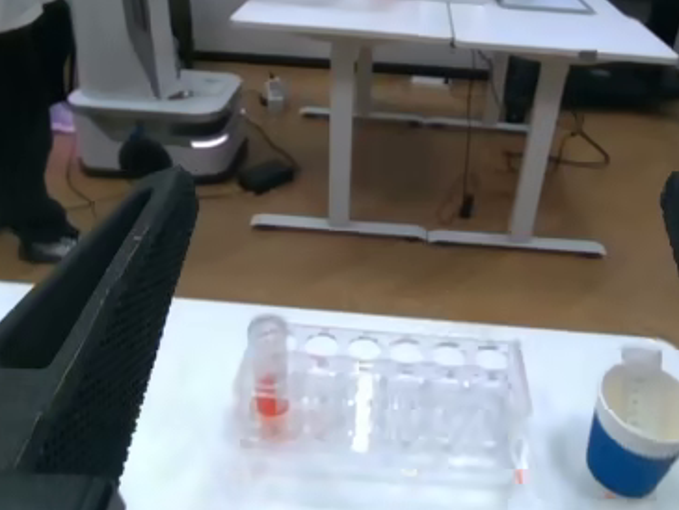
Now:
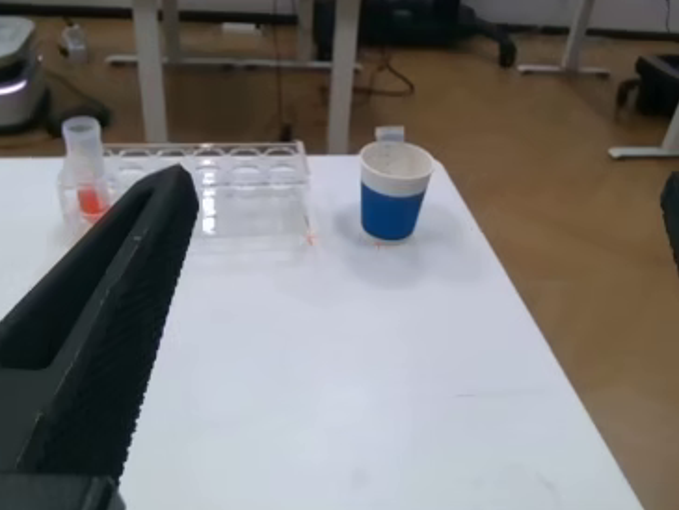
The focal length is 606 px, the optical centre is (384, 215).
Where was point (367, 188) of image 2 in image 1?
[602, 430]
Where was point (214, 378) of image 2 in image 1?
out of view
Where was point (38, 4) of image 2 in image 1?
[248, 53]
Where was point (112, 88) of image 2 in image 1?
[302, 141]
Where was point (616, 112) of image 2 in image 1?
out of view
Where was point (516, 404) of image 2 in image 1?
out of view
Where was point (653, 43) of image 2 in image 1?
out of view
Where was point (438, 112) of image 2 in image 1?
[636, 190]
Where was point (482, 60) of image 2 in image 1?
out of view
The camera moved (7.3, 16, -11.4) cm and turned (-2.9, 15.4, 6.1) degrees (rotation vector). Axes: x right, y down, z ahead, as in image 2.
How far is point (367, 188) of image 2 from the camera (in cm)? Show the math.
In image 1: (602, 430)
Lens distortion: small
Corrected for the turn = (602, 430) rotated by (2.9, -15.4, -6.1) degrees = (447, 370)
Parallax in y = 370 − 188 = 182 px
Pixels from centre = 370 − 215 = 155 px
Depth = (focal length × move down − pixels from centre × move ahead) ÷ parallax = (606 × 16 − 155 × (-11.4)) ÷ 182 = (9696 − (-1767)) ÷ 182 = 11463 ÷ 182 = 63.0 cm
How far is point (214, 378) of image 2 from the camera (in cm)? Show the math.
In image 1: out of view, so can't triangulate
Depth ≈ 48.6 cm
